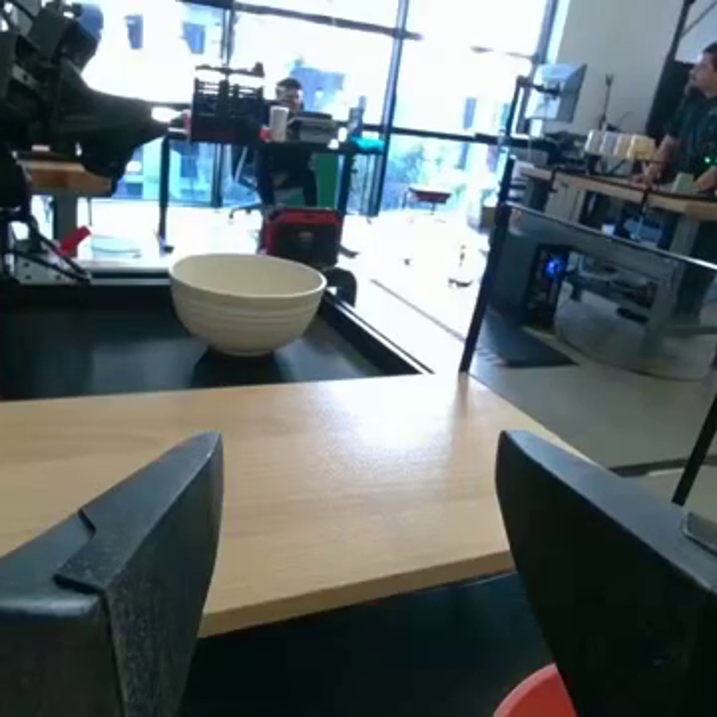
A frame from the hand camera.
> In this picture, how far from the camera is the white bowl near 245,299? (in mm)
572
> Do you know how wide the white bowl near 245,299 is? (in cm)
13.5
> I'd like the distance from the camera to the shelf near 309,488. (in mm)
330
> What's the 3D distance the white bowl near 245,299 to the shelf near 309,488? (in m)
0.274
